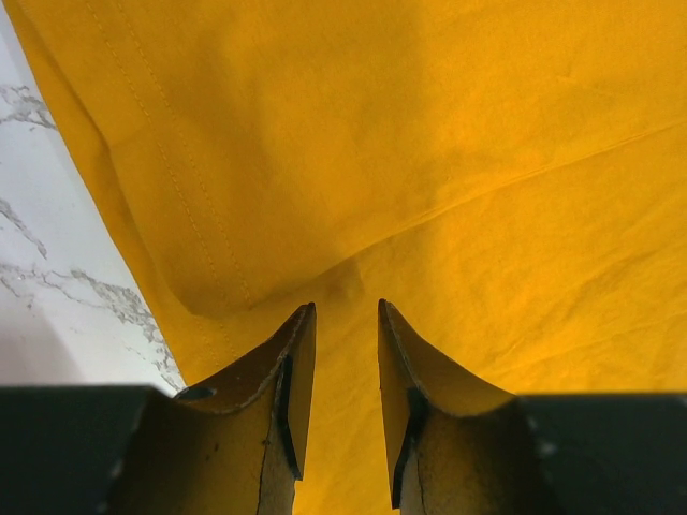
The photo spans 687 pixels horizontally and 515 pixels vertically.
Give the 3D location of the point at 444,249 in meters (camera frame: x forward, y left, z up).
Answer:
(0.163, -0.037, 0.004)

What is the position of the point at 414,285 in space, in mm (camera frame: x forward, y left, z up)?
(166, -26, -11)

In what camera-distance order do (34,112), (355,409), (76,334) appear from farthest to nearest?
(355,409)
(76,334)
(34,112)

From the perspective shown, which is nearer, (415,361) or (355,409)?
(415,361)

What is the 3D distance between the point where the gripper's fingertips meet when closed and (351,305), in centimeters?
0.8

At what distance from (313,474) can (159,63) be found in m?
0.175

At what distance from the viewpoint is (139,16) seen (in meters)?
0.117

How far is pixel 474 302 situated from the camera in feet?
0.580

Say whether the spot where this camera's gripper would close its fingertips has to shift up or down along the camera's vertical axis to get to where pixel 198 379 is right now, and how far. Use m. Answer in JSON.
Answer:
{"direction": "down", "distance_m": 0.026}

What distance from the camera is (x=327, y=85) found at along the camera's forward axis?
0.418 feet

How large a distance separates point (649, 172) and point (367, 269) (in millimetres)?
122

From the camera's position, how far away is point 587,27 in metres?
0.141

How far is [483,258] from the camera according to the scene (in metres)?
0.169

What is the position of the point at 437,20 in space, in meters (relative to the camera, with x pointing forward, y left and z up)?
(0.130, -0.027, 0.074)

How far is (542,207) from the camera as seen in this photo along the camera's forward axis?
0.165m

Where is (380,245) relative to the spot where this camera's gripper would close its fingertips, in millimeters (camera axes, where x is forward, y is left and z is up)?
(3, -13, 24)

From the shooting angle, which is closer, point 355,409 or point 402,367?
point 402,367

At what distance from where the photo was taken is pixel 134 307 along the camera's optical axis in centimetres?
14.9

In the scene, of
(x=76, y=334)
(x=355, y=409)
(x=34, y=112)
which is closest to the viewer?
(x=34, y=112)

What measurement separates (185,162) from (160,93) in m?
0.020

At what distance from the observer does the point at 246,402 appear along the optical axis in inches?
2.56

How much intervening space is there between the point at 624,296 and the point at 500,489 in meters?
0.193

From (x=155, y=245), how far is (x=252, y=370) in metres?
0.064

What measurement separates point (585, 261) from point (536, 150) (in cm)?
5.9

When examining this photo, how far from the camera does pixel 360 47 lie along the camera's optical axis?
128 millimetres

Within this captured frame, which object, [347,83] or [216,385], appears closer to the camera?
[216,385]

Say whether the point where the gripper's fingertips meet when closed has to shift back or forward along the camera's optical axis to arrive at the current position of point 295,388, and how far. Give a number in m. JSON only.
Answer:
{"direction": "back", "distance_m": 0.053}
